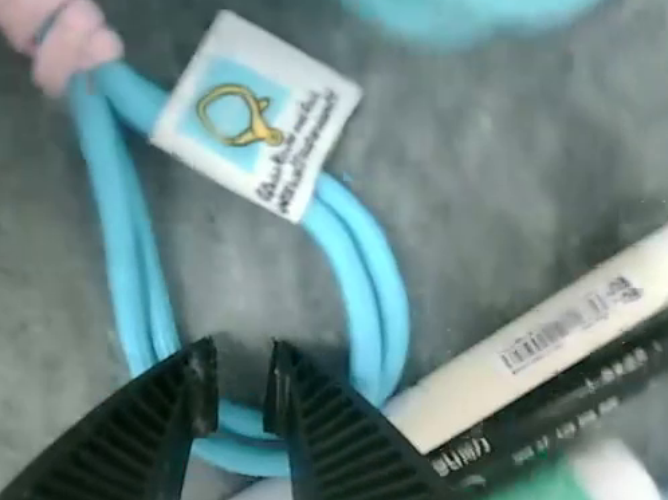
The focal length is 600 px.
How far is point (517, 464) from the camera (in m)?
0.123
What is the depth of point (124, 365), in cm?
11.9
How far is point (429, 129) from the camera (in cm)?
11.4
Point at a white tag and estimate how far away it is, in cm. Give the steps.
Pixel: (255, 113)
Opposite edges: (182, 74), (326, 154)
Span in pixels = √((326 - 182)² + (154 - 74)²) = 165 px
Real span ≈ 2.9 cm
Depth = focal length · real span / span in pixels = 600 · 2.9 / 165 = 10.5 cm
